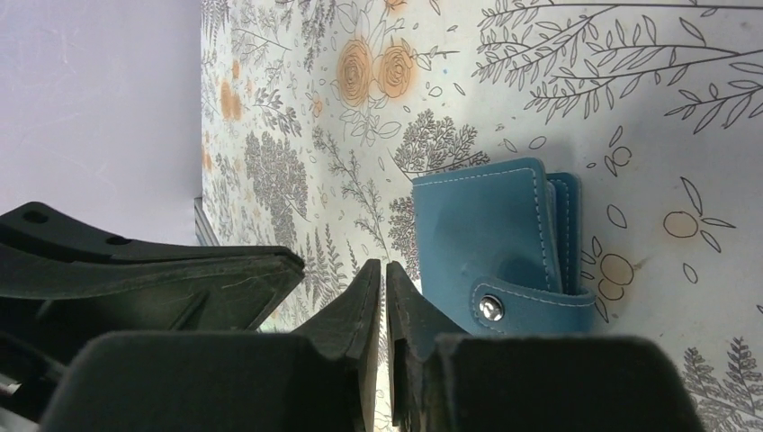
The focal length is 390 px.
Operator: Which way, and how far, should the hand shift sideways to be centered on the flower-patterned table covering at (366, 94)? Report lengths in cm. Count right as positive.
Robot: -1.0
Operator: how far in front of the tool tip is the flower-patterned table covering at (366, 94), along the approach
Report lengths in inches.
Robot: 4.8
